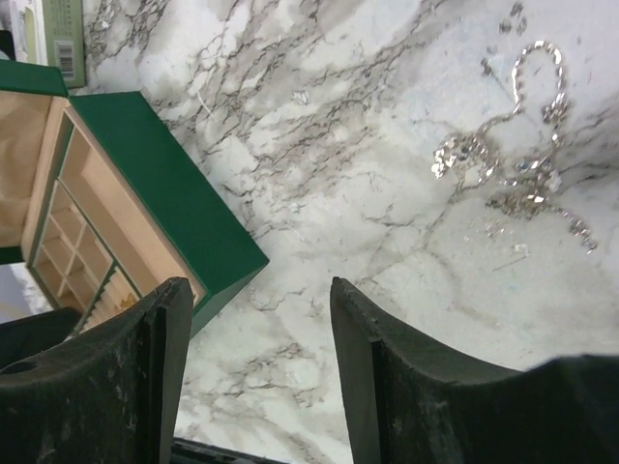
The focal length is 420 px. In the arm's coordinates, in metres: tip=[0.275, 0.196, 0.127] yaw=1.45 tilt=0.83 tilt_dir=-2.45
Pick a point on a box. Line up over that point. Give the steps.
Box: pixel (47, 19)
Spot straight below the gripper: (393, 214)
Gap right in the image ≈ -0.276 m
Gap up in the image ≈ 0.121 m
Image right, in the arm's axes = (cos(yaw), sin(yaw)) = (cos(1.45), sin(1.45)) = (0.121, 0.993)
Image up, in the arm's axes = (-sin(yaw), cos(yaw)) = (-0.993, 0.121)
Move = gap right × image right + gap up × image up = -0.276 × (0.121, 0.993) + 0.121 × (-0.993, 0.121) = (-0.154, -0.259) m
Goal = tip + move = (0.275, 0.196) + (-0.154, -0.259) = (0.121, -0.063) m
Length of the move = √((-0.154)² + (-0.259)²) = 0.301 m
Already lined up (within 0.02 m)? 0.301 ≥ 0.02, so no
